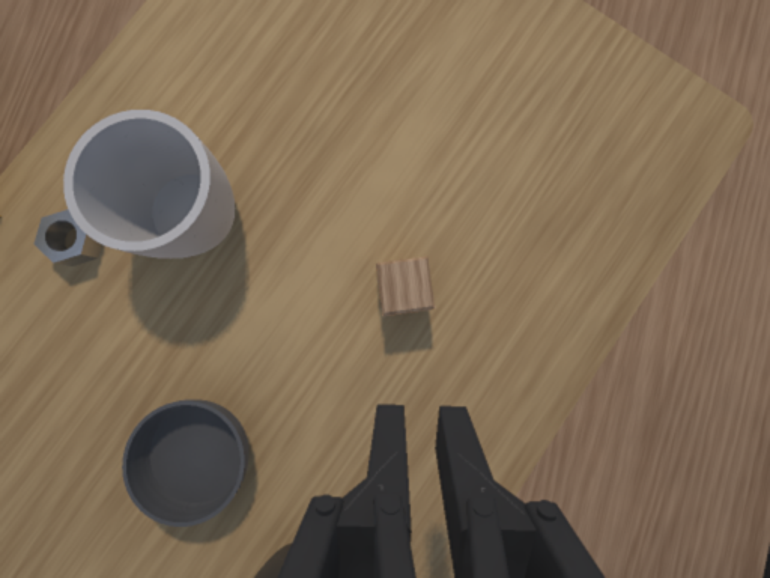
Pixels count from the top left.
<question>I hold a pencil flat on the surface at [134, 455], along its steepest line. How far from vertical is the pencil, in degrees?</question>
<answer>9 deg</answer>
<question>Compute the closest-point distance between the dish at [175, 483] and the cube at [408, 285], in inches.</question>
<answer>3.6 inches</answer>
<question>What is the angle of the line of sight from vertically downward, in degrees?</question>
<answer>5 deg</answer>
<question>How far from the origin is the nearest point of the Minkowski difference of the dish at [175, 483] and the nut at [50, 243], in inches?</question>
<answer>3.6 inches</answer>
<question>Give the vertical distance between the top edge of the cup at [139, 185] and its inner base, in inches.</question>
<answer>2.0 inches</answer>
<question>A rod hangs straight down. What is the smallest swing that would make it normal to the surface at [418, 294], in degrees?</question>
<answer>0 deg</answer>
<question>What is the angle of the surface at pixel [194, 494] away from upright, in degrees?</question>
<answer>88 deg</answer>
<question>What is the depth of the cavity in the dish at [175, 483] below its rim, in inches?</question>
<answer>0.6 inches</answer>
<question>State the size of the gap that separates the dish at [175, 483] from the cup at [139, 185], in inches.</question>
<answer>2.8 inches</answer>
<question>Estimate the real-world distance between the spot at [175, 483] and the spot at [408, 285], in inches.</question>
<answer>6.3 inches</answer>
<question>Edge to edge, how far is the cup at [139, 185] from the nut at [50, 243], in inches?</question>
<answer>0.8 inches</answer>
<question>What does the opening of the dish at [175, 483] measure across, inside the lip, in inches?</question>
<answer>2.2 inches</answer>
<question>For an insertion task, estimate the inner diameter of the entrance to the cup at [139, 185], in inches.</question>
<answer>2.2 inches</answer>
